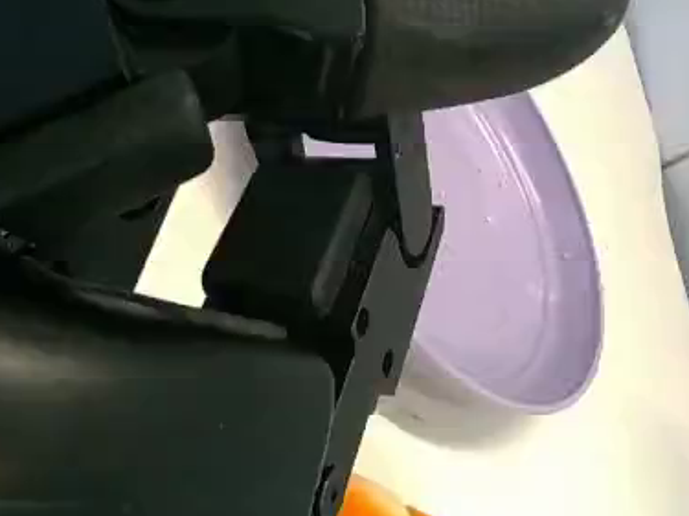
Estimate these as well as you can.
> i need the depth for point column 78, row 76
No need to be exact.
Around 7 centimetres
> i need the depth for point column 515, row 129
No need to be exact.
Around 35 centimetres
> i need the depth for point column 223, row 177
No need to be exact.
Around 21 centimetres
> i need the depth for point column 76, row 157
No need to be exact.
Around 7 centimetres
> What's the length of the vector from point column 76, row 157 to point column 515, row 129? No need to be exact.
Around 31 centimetres
